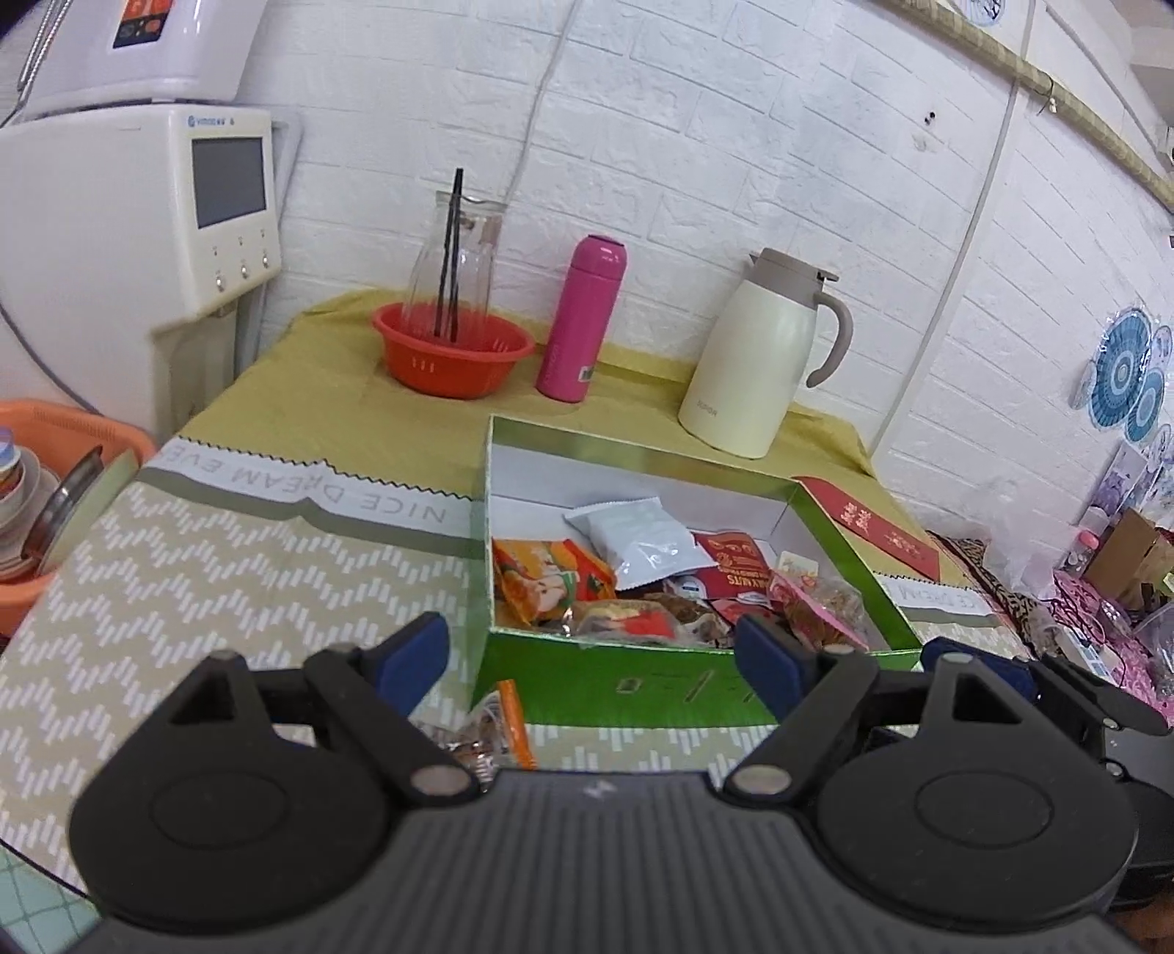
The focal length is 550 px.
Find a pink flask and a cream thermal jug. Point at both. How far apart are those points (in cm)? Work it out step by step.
Pink flask: pixel (581, 318), depth ≈ 61.1 cm
Cream thermal jug: pixel (762, 351), depth ≈ 62.8 cm
Difference in the image plane ≈ 22.0 cm
Depth difference = 62.8 - 61.1 = 1.7 cm
Distance = √(difference in the image plane² + depth difference²) = √(22.0² + 1.7²) = 22.1 cm
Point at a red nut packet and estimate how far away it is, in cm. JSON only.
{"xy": [737, 572], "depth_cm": 41.8}
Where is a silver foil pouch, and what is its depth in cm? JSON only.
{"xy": [638, 539], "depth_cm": 37.2}
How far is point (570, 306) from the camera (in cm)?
60.7
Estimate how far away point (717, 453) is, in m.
0.671
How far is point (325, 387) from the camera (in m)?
0.487
